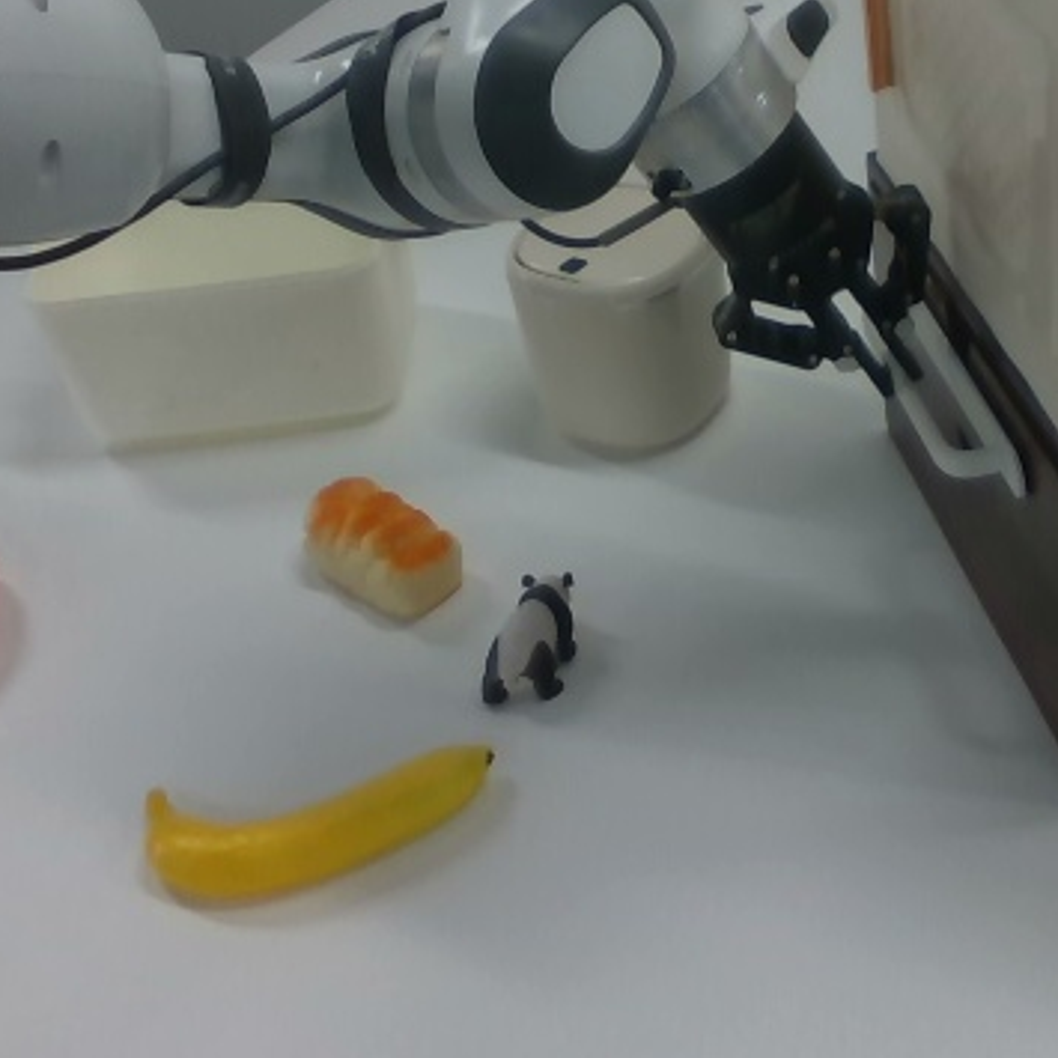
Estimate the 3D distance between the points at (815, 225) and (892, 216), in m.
0.059
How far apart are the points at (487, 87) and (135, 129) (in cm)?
17.0
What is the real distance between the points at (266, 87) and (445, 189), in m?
0.093
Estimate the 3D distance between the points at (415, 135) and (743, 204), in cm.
17.7
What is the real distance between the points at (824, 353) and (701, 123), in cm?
17.7
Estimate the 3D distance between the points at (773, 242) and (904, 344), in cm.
12.1
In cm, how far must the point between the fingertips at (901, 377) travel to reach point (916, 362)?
1.6
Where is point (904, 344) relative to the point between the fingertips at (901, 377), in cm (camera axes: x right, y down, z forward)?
-0.1, -1.8, -2.0
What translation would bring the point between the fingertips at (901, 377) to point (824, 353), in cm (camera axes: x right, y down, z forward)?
-4.5, -1.3, -2.5
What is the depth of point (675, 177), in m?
0.862
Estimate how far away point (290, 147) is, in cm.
80.6
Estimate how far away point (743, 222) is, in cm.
88.1
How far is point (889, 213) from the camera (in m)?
0.926
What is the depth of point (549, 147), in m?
0.755
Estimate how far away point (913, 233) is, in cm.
92.6
